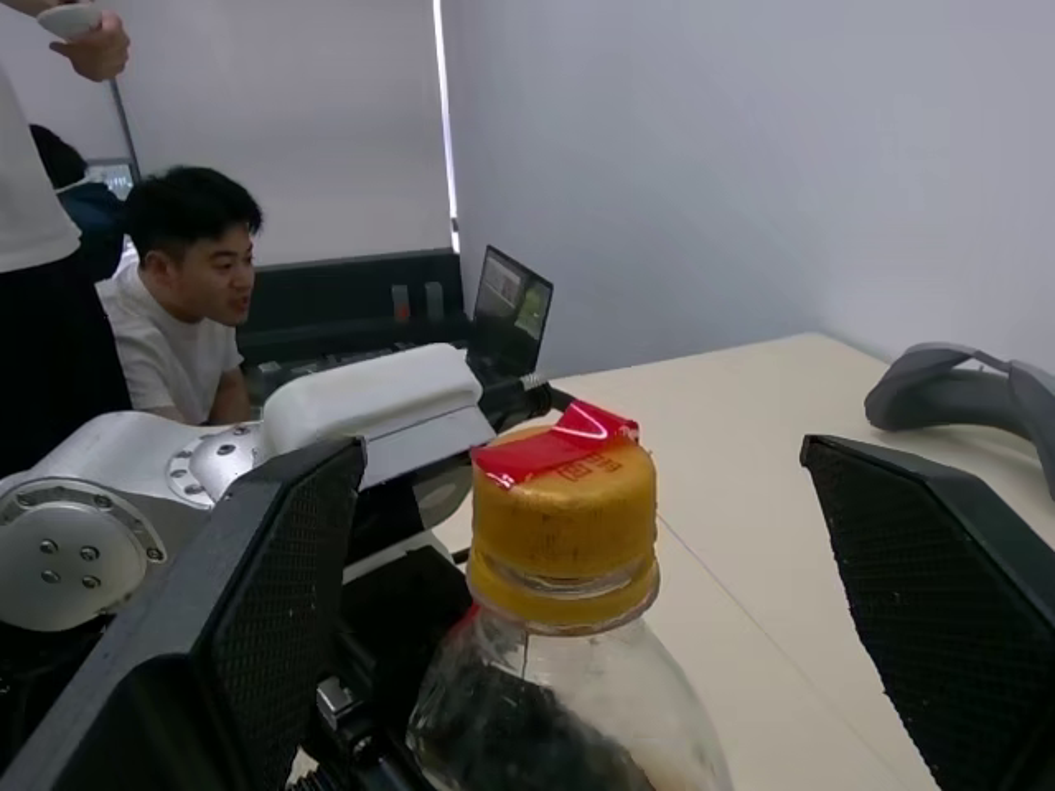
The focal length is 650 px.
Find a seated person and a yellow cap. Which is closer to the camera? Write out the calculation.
Seated person: at (172, 315), depth ≈ 98.4 cm
Yellow cap: at (562, 524), depth ≈ 9.0 cm
Compare the depths: 9.0 < 98.4
Closer to the camera: yellow cap
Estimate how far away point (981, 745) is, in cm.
6.5
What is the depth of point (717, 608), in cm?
40.1
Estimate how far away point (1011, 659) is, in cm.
6.1
